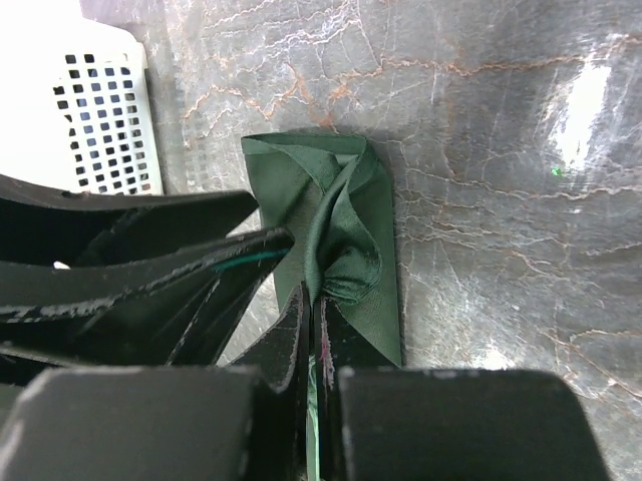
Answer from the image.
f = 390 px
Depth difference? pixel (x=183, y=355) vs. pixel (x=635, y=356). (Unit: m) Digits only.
0.06
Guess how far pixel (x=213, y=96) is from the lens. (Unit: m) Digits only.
0.26
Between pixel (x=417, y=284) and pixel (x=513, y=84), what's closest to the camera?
pixel (x=513, y=84)
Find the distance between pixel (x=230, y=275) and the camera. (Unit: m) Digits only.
0.16
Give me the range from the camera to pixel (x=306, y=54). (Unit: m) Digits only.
0.18
